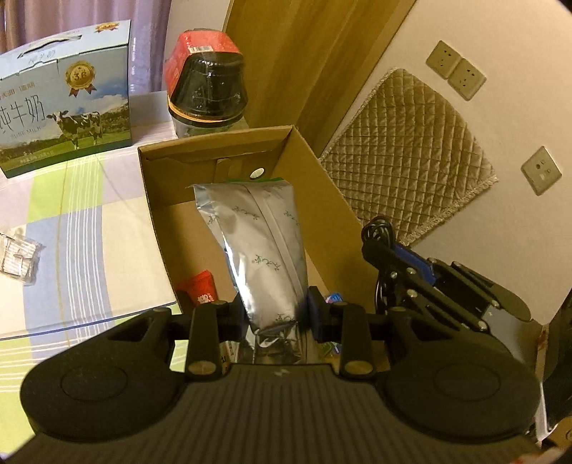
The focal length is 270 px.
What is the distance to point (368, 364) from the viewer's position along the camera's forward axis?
0.063m

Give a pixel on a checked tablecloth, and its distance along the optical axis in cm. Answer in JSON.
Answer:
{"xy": [89, 228], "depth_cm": 30.5}

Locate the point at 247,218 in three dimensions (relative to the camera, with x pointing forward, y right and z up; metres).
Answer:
(0.129, -0.017, 0.006)

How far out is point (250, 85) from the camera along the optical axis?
623 millimetres

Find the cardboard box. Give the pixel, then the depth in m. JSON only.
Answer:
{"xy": [322, 186], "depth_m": 0.362}

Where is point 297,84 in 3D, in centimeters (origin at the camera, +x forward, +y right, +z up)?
(70.8, 4.0, 43.0)

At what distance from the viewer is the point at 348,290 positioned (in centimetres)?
36.5

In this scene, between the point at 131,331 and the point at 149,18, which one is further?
the point at 149,18

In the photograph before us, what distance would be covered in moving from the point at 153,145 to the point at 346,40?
25.76 inches

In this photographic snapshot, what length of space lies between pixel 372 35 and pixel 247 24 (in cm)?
40.0

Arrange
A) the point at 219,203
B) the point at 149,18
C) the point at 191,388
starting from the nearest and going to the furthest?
the point at 191,388 → the point at 219,203 → the point at 149,18

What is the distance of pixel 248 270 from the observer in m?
0.121

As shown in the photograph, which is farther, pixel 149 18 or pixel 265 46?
pixel 149 18

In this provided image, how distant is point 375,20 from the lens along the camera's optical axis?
1.837 feet

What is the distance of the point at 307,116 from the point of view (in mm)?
854

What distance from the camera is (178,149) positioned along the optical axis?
11.06 inches

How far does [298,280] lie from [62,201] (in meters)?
0.393

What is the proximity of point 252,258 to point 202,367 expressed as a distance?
0.066 m

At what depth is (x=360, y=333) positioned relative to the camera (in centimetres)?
8.0
